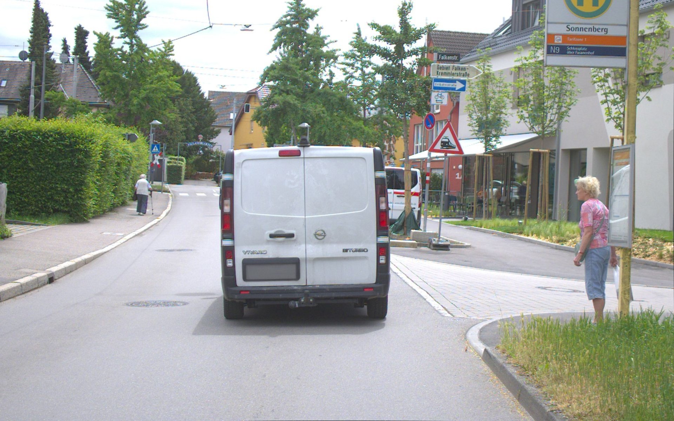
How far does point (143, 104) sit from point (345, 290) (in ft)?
210

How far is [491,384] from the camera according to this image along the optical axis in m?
9.43

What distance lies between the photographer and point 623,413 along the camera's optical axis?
279 inches

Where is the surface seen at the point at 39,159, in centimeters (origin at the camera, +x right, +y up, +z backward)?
(-790, 124, -3216)

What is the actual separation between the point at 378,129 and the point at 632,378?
69120 millimetres

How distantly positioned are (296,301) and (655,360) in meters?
5.03

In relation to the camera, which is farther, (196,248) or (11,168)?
(11,168)

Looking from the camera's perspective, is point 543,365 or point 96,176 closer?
point 543,365

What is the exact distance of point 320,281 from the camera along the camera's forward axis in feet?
41.0

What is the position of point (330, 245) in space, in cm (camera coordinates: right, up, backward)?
(-5, -40, -1248)

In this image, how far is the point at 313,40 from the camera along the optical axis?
7707cm

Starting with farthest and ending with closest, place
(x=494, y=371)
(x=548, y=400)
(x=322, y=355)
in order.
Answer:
(x=322, y=355), (x=494, y=371), (x=548, y=400)

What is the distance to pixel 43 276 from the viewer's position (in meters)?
18.1

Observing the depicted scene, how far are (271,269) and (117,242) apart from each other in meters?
15.8

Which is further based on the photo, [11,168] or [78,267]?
[11,168]

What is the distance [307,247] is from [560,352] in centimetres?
391

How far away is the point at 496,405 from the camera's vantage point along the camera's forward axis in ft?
27.9

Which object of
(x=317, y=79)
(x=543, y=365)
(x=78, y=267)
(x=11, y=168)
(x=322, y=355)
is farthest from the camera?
(x=317, y=79)

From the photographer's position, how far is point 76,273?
2011 centimetres

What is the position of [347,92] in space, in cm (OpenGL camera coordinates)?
(80, 720, -7631)

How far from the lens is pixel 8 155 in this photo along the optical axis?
31772 mm

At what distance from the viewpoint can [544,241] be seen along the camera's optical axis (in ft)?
102

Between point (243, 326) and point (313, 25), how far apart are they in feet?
215
